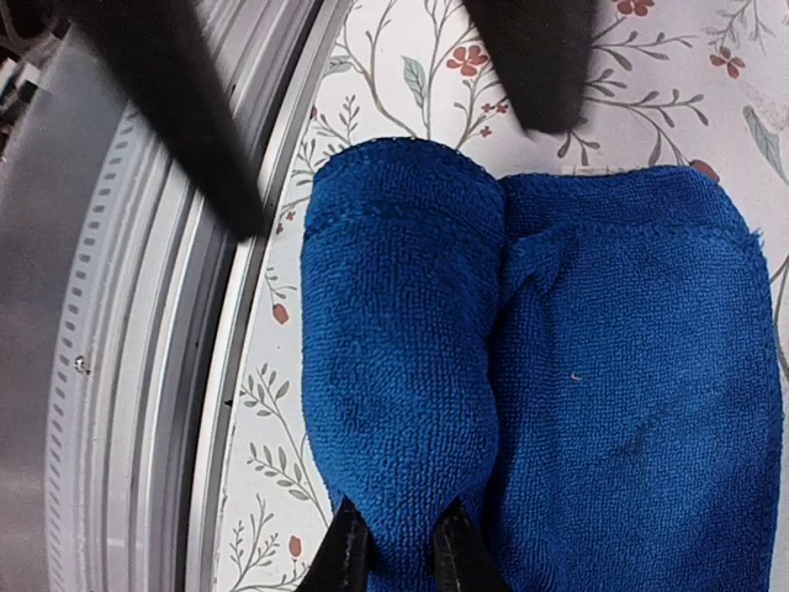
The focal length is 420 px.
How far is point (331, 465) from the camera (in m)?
0.083
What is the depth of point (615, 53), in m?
0.124
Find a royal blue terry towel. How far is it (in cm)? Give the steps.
Location: (403, 237)
Endpoints: (304, 362), (487, 368)
Size in pixels = √((487 − 304)² + (368 − 362)²) = 183 px
Actual size ≈ 4.0 cm
Depth = focal length × actual size / size in pixels = 420 × 4.0 / 183 = 9.2 cm
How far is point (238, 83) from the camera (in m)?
0.191
